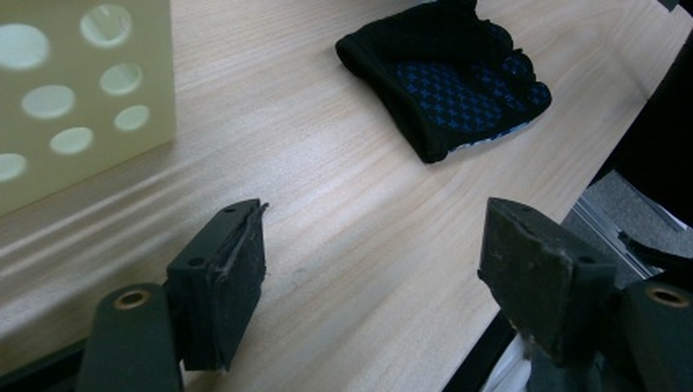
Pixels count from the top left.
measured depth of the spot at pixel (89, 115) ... 0.086 m
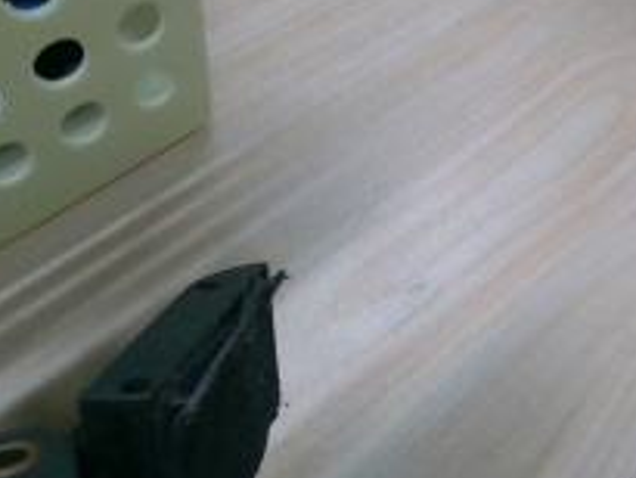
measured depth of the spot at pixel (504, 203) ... 0.155 m
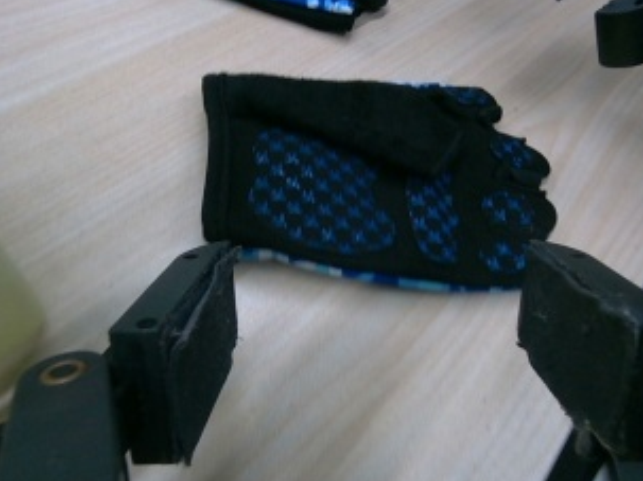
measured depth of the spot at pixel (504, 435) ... 0.124 m
